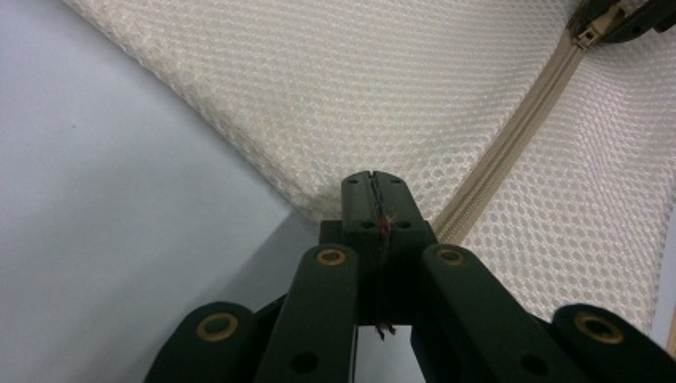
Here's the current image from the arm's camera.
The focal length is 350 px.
Tell me which of the surface at (x=359, y=351) and the surface at (x=656, y=278) sits nearer to the lens. Answer: the surface at (x=359, y=351)
what depth is the surface at (x=303, y=23) at
Report lengths in mm. Answer: approximately 127 mm
Tell me whether the surface at (x=455, y=208) is closer to the camera than the surface at (x=67, y=284). Answer: no
Say the depth of the surface at (x=391, y=337). Report lengths in mm. Answer: approximately 101 mm
Between the surface at (x=391, y=337) and the surface at (x=171, y=289), what's the distance? Report lengths in mm. Answer: approximately 63 mm
How far off is the surface at (x=171, y=289) from whoever took this picture? Report lengths in mm. Answer: approximately 91 mm
